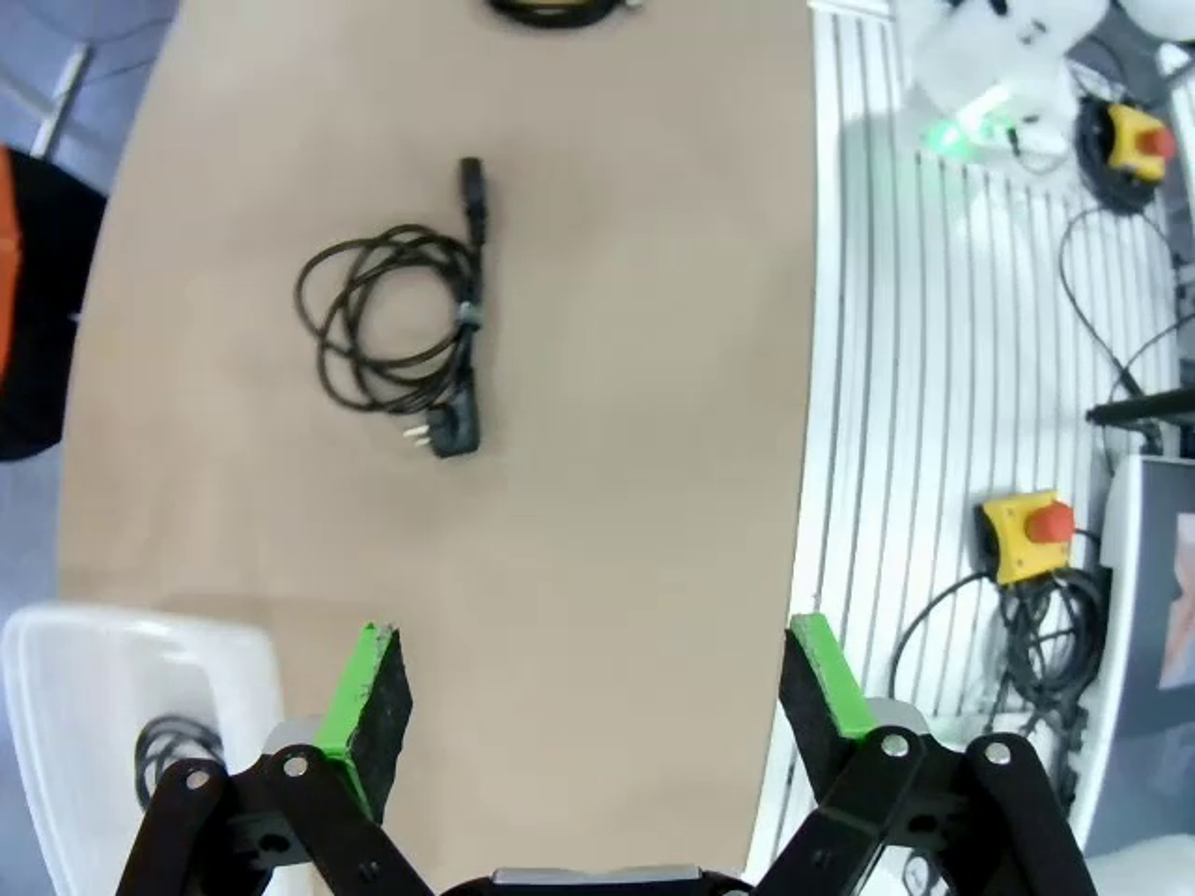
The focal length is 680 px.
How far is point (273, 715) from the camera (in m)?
0.41
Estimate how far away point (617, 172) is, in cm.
46.7
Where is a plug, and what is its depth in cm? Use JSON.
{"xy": [450, 430], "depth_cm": 42.9}
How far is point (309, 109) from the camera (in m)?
0.47
